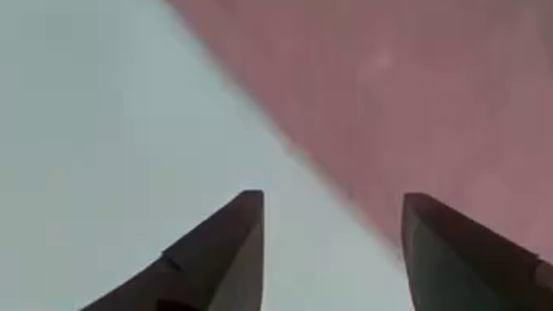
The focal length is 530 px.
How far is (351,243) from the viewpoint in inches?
8.13

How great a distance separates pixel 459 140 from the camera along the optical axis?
0.201 meters

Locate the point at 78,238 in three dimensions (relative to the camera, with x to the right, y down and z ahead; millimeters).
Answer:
(-65, 27, 176)

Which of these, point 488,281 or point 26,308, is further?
point 26,308

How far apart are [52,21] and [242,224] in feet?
0.325

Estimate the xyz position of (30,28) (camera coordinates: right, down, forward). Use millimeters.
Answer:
(-71, -37, 149)

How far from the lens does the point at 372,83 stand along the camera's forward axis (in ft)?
0.602

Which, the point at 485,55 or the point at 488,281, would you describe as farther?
the point at 485,55

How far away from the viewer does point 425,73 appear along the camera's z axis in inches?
7.38

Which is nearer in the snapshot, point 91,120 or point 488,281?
point 488,281

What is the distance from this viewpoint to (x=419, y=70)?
0.611 ft

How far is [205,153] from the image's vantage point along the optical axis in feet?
0.580

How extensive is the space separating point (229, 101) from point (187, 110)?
0.014 m

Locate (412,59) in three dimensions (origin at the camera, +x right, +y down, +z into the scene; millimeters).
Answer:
(48, -34, 184)

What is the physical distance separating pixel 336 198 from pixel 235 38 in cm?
7.2

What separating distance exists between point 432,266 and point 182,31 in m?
0.106

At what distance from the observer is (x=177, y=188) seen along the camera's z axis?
0.179 meters

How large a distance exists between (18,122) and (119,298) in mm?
114

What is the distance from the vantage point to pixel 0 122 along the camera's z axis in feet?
0.516

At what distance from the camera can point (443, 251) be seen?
0.083 m

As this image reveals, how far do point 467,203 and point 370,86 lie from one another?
6.9 cm
